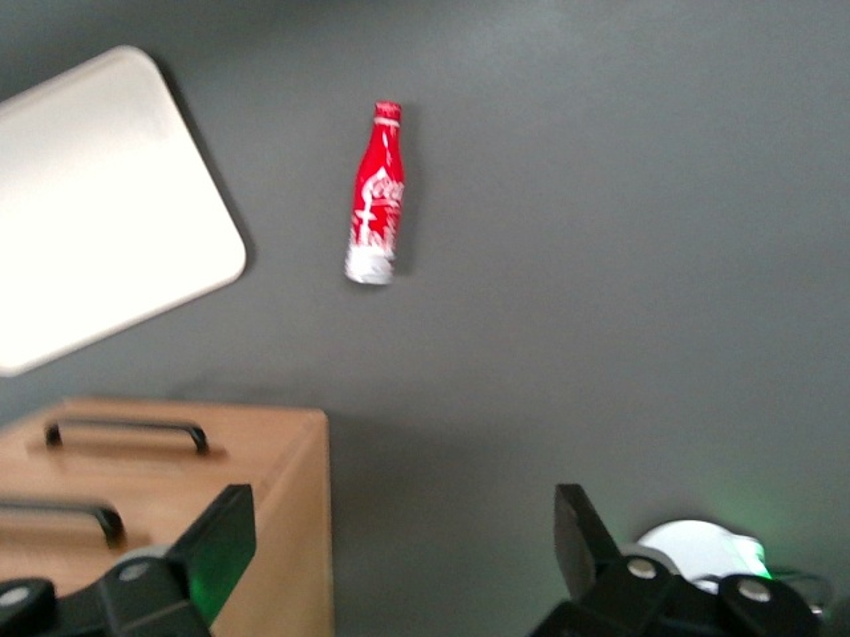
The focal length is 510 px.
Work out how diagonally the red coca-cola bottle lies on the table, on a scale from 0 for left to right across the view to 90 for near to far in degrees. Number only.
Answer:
83
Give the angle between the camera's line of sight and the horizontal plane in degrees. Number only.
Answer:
76
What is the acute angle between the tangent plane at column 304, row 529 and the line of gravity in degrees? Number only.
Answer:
4
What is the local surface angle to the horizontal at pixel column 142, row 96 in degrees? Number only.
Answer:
1
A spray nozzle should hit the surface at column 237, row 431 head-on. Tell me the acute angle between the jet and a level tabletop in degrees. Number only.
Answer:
3
